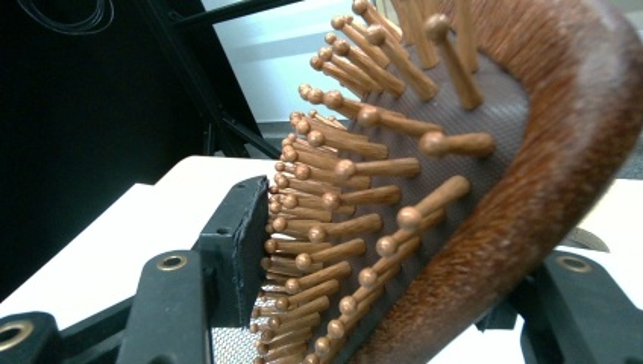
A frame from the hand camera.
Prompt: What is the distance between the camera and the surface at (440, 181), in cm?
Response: 6.6 centimetres

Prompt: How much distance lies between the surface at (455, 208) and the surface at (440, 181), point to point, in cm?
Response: 0.6 centimetres

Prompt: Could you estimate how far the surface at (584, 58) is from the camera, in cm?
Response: 4.7 centimetres

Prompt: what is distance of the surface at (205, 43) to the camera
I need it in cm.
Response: 126.1 centimetres

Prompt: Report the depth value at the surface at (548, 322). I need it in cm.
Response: 6.1 centimetres

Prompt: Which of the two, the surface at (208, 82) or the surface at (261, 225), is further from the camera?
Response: The surface at (208, 82)

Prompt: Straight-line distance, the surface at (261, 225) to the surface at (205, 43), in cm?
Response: 135.6 centimetres

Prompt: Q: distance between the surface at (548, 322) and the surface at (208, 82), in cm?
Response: 146.6 centimetres

